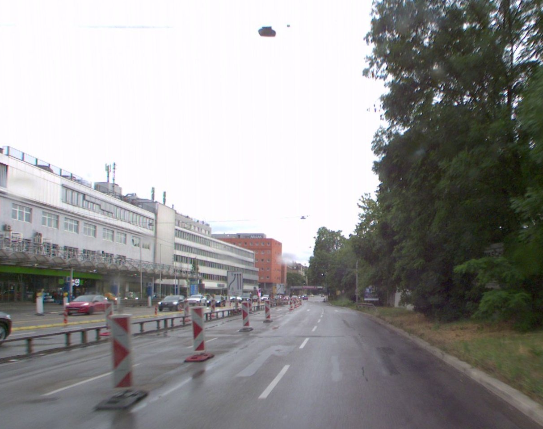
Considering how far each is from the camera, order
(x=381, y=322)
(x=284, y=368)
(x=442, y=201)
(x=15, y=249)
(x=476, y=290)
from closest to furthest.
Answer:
1. (x=284, y=368)
2. (x=442, y=201)
3. (x=476, y=290)
4. (x=381, y=322)
5. (x=15, y=249)

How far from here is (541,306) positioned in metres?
10.9

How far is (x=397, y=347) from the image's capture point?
447 inches

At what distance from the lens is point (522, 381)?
5.60 meters

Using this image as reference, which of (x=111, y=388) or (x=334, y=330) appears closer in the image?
(x=111, y=388)

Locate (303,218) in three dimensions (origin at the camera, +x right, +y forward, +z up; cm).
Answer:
(349, 4318, -47)

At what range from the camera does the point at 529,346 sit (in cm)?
778

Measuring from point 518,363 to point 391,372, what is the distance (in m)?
2.32

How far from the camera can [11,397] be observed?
23.4 feet

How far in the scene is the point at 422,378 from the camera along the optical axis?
7118 millimetres

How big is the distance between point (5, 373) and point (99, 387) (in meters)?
3.14

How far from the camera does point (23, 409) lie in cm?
627

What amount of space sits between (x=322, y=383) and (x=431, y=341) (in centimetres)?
598

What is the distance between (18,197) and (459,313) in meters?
55.9

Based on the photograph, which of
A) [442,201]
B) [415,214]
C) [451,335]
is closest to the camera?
[451,335]

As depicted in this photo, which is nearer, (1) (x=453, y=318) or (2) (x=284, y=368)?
(2) (x=284, y=368)

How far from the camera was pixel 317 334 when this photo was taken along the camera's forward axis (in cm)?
1616

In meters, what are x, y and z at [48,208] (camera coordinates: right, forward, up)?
(-27.72, 62.74, 0.09)

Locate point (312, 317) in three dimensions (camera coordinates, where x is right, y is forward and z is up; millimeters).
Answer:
(2837, 27636, -6636)

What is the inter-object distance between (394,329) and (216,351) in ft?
30.8

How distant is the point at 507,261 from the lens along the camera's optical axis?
12.8m

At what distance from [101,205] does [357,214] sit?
148ft

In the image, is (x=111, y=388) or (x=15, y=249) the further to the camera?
(x=15, y=249)
